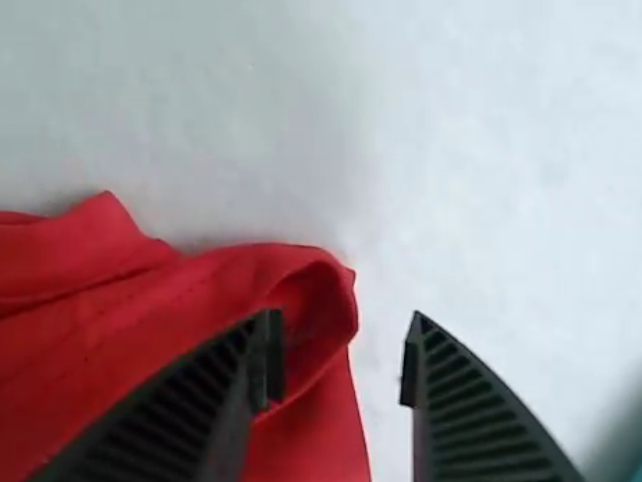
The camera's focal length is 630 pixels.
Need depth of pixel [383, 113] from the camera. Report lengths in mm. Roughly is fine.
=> The camera is separated from pixel [383, 113] by 139 mm.
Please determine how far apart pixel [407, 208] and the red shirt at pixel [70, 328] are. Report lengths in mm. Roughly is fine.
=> The estimated distance from the red shirt at pixel [70, 328] to pixel [407, 208] is 80 mm.
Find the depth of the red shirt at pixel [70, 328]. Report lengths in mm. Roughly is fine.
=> The distance from the camera to the red shirt at pixel [70, 328] is 138 mm.
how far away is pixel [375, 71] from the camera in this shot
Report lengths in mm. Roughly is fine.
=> The distance between the lens and pixel [375, 71] is 136 mm.
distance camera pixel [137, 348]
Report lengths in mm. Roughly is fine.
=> Pixel [137, 348] sits 140 mm from the camera.
